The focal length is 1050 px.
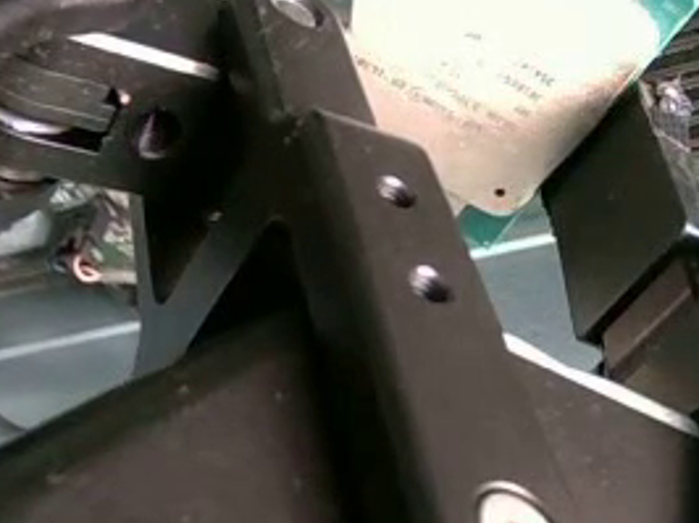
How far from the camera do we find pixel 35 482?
6.3 cm

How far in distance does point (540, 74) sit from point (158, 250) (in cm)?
6.1

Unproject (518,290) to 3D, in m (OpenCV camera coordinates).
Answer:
(0.039, 0.007, 0.240)

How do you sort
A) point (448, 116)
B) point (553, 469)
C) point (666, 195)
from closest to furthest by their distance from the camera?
point (553, 469) → point (666, 195) → point (448, 116)

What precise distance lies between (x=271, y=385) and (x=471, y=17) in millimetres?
82

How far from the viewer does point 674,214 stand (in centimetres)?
12.6

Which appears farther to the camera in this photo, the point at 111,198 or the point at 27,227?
the point at 27,227

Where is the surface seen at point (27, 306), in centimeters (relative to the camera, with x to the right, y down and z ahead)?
(-9.0, 1.3, 29.9)

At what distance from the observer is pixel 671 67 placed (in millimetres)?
220

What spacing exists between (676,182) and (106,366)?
0.586 feet

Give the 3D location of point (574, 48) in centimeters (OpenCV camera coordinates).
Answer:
(3.2, -3.0, 14.5)

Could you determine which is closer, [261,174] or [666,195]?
[261,174]

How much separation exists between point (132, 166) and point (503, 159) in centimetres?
6.2

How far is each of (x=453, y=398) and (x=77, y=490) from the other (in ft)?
0.09

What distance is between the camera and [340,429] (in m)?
0.08

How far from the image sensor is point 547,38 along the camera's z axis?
144 millimetres

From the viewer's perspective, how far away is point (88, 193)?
258mm

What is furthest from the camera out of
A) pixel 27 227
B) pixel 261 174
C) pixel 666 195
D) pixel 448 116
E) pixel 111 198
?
pixel 27 227

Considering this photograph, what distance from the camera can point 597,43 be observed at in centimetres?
14.4

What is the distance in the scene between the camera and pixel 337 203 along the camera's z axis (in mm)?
87

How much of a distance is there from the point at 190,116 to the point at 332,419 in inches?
1.95

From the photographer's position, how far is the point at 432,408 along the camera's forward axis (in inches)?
2.85

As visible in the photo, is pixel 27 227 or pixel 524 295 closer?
pixel 524 295
